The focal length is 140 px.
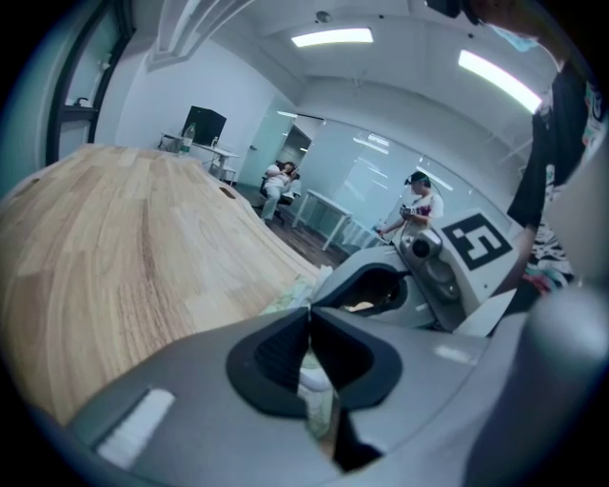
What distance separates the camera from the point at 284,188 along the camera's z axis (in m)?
2.433

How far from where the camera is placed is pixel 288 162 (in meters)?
2.672

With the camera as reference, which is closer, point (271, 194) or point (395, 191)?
point (271, 194)

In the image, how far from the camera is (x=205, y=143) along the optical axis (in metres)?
1.578

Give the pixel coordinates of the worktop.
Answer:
(133, 247)

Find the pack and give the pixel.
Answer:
[291, 297]

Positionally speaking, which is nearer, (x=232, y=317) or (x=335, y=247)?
(x=232, y=317)

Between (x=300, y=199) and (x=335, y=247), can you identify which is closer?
(x=335, y=247)

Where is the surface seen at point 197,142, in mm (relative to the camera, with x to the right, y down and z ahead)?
(-1517, -1337, 1472)

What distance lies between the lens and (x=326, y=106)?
281.6 centimetres

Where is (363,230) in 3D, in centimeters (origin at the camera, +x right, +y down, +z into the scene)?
(94.0, -12.8, 229.8)

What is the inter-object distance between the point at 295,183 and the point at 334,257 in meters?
1.512

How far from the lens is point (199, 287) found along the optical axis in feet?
0.530

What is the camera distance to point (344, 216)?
2.286 meters

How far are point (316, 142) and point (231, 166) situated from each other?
2.103 m

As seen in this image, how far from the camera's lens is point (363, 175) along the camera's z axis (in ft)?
8.744

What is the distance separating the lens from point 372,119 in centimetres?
238.8

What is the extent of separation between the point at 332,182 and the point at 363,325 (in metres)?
3.228

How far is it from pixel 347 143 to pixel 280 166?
1.580 m
